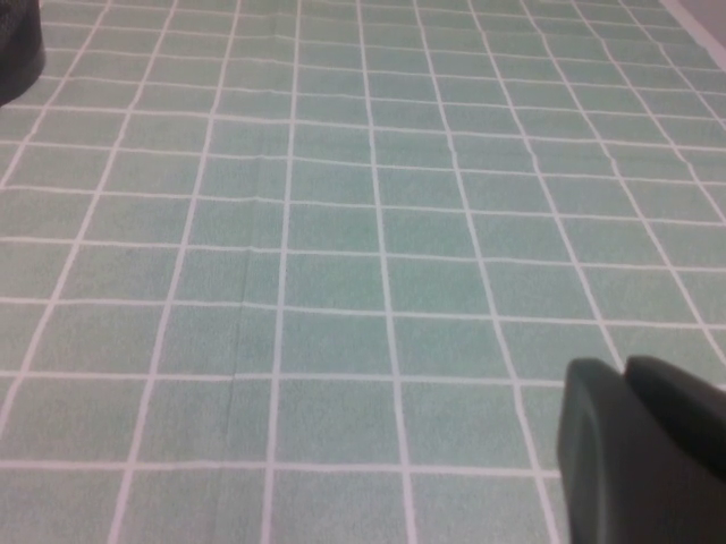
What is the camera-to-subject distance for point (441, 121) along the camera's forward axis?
438mm

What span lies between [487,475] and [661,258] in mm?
170

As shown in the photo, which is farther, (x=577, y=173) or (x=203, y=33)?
(x=203, y=33)

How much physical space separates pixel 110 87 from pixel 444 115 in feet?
0.693

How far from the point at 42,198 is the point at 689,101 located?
1.381 feet

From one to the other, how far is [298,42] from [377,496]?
364mm

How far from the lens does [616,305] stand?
32.8cm

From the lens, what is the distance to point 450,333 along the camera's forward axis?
30.5 centimetres

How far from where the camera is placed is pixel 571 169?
41.0 centimetres

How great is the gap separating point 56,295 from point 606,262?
0.859 ft

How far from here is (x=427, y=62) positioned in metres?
0.495

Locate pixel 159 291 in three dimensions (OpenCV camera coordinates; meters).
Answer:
(-0.090, 0.002, 0.309)

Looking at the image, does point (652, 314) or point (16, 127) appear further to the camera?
point (16, 127)

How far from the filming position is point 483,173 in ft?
1.312

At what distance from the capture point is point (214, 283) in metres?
0.316

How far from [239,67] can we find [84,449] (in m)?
0.302

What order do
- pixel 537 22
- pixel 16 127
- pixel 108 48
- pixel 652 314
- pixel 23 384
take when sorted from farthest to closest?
pixel 537 22 → pixel 108 48 → pixel 16 127 → pixel 652 314 → pixel 23 384

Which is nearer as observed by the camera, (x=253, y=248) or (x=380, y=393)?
(x=380, y=393)

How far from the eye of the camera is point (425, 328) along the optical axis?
306 mm

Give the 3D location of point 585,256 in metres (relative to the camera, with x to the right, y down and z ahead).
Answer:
(0.115, -0.015, 0.353)

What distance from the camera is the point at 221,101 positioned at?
1.424 ft

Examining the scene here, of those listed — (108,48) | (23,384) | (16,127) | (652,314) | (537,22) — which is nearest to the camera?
(23,384)

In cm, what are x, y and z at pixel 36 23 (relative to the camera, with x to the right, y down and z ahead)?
(-20.2, -16.5, 43.4)
